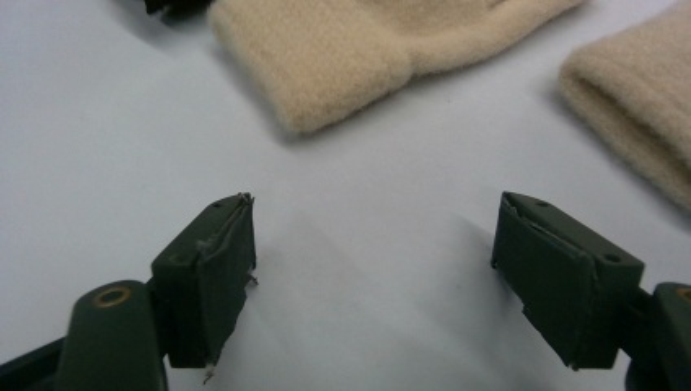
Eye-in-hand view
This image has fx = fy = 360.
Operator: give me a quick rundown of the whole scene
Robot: Two beige, fuzzy knit items lie on a plain white surface, one near the top centre and one cut off at the right edge. The gripper's two dark jaws are open in the foreground with nothing between them. Part of a black object shows at the top left.
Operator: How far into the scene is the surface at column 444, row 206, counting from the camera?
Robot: In camera coordinates, the surface at column 444, row 206 has a depth of 11.7 cm.
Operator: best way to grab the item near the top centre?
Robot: Pinch a fold of it gently and lift straight up so it doesn't snag on the jaws.
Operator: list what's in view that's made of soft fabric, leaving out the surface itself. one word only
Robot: Knitwear
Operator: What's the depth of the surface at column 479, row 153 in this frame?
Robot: The camera sees the surface at column 479, row 153 at a depth of 12.7 cm.
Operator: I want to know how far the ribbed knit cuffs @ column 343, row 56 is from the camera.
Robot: Judging by eye, the ribbed knit cuffs @ column 343, row 56 are 12.8 cm from the camera.
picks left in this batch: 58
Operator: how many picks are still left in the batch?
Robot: There are 58 picks left.
